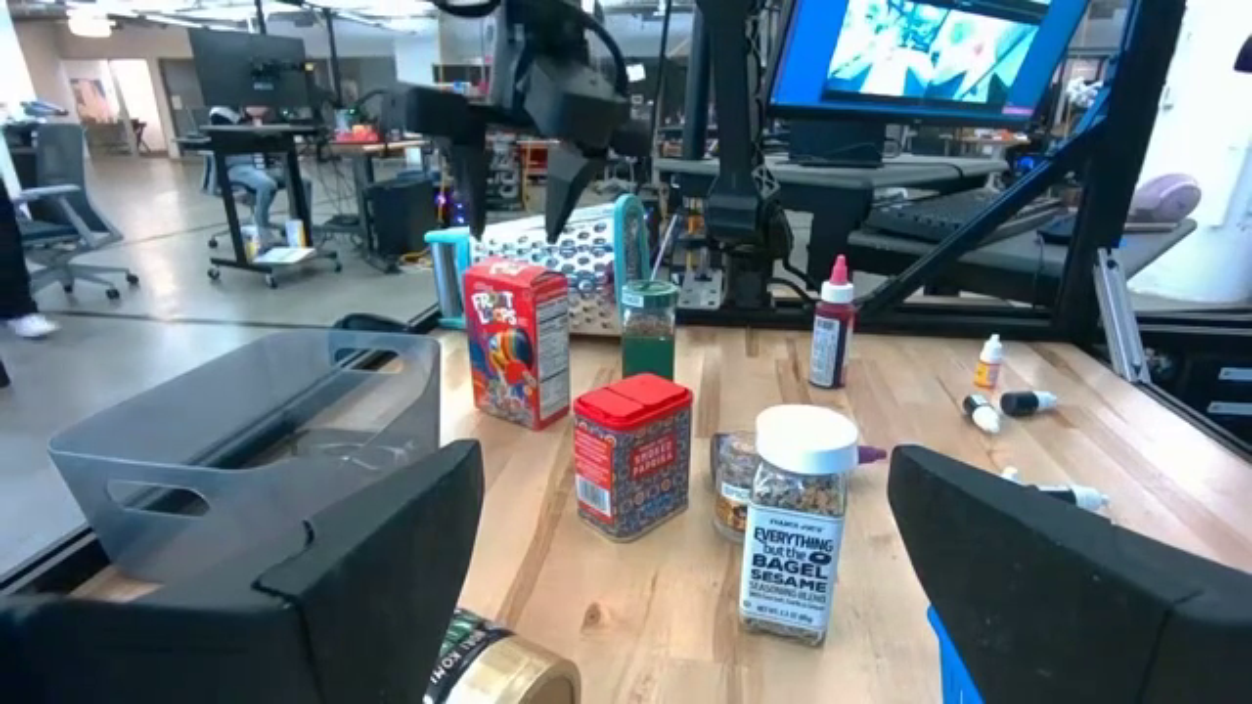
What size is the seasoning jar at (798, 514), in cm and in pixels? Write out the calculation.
Real span ≈ 12.1 cm
Endpoints: (786, 634), (810, 408)
Apparent span = sqrt((810 - 786)^2 + (634 - 408)^2) = 227 px
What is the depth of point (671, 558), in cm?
39.4
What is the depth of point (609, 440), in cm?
37.3
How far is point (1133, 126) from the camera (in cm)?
64.3
